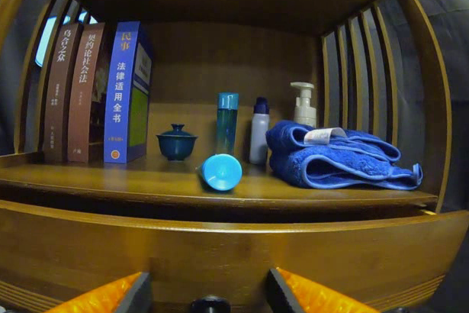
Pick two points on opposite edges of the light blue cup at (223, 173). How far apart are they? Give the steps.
Real size: about 3.7 cm
Edge pixels: (199, 173), (242, 173)
Apparent size = 242 - 199 = 43 px
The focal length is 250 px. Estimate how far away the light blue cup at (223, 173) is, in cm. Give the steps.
Depth = focal length * real size / apparent size = 250 * 3.7 / 43 = 21.5 cm
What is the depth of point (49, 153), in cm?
33.0
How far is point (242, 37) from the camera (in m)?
0.488
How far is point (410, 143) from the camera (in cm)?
64.9
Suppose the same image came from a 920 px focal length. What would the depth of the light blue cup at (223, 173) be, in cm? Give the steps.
Depth = focal length * real size / apparent size = 920 * 3.7 / 43 = 79.2 cm
